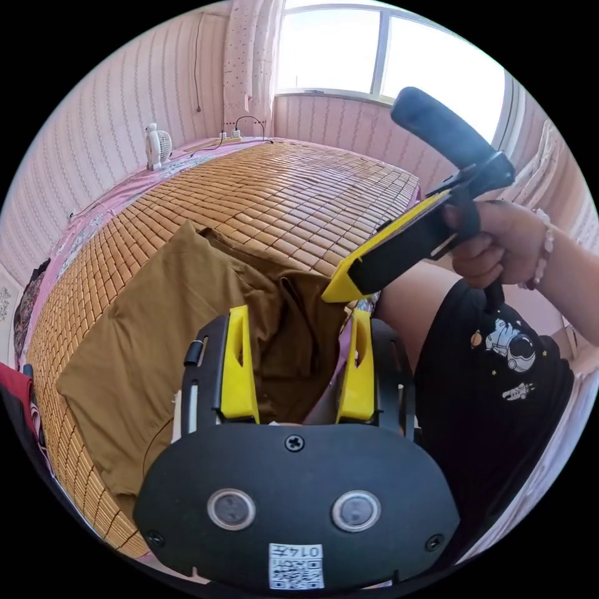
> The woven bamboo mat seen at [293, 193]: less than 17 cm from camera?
no
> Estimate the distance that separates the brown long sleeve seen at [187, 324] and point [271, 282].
13.7 cm
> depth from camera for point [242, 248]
28.8 cm
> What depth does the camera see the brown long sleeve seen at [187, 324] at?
21.4 cm
